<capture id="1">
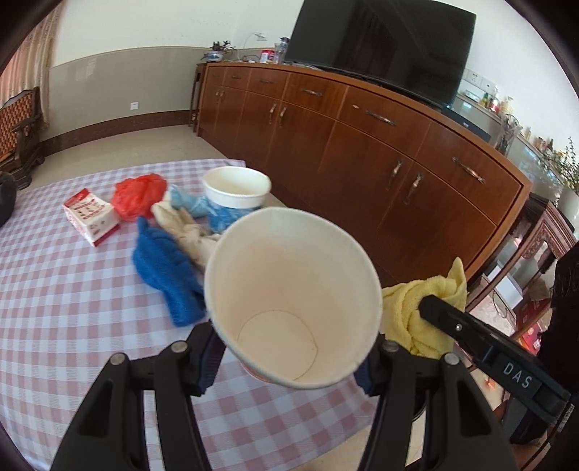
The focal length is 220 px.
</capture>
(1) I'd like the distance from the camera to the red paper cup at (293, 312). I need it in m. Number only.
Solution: 0.125
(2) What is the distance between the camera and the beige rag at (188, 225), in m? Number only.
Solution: 0.232
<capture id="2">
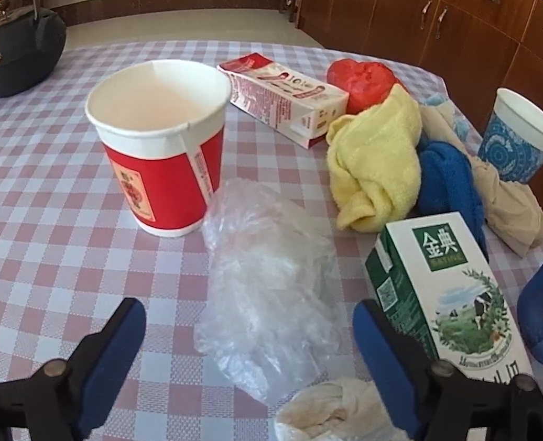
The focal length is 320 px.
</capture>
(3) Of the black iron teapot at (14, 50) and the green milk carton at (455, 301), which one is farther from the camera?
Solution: black iron teapot
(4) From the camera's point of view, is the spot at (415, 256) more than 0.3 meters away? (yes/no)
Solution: no
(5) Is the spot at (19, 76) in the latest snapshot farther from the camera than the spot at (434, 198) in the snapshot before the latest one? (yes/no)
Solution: no
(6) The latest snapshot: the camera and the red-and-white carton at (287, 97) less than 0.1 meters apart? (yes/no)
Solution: no
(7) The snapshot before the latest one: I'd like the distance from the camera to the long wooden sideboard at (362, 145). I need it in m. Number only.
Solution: 0.776
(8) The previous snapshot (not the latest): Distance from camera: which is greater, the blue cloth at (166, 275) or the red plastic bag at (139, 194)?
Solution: red plastic bag
